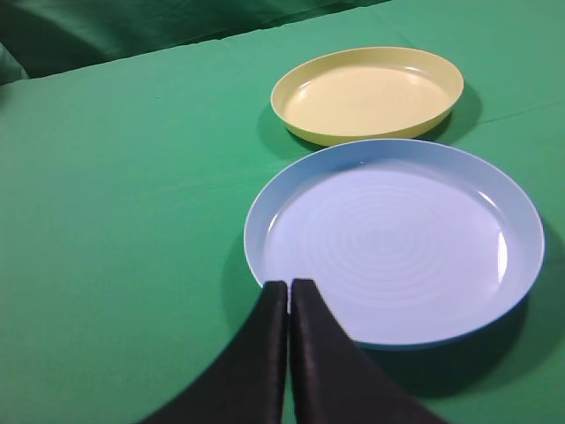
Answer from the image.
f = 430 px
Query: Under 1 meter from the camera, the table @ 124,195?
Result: yes
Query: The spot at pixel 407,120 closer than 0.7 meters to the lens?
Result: yes
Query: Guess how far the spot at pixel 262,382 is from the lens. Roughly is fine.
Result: 0.07 meters
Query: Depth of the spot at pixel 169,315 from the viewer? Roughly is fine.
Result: 0.30 meters
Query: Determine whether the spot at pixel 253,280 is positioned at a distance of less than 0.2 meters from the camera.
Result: no
